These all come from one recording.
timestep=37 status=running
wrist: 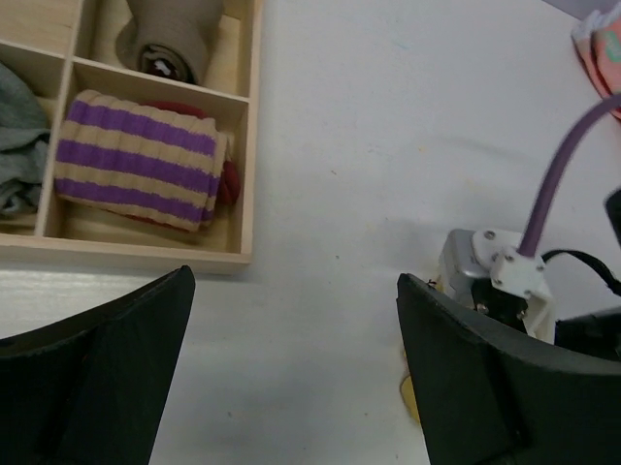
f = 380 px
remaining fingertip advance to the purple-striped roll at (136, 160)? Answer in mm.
Approx. 83mm.

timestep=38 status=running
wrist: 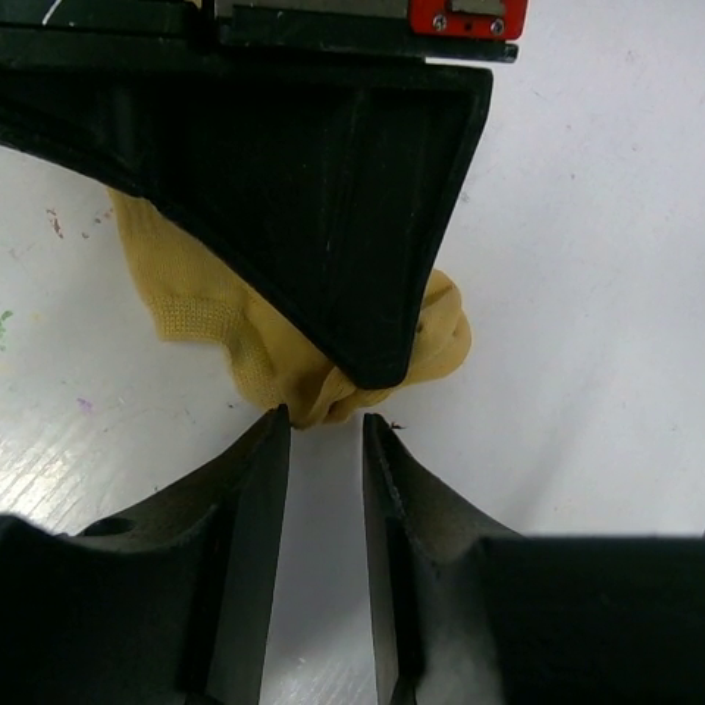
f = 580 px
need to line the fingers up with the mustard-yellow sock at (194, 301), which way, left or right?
Left.

